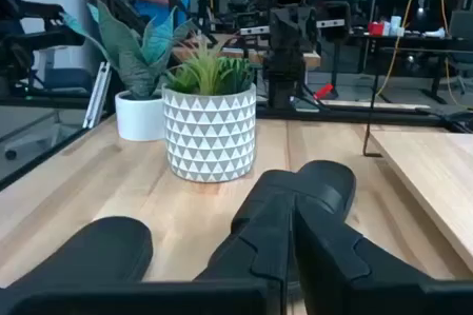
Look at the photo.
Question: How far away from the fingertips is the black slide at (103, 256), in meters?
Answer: approximately 0.250 meters

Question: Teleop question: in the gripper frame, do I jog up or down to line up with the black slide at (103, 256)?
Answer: down

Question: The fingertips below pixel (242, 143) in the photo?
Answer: yes

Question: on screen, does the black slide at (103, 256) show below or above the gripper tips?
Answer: below

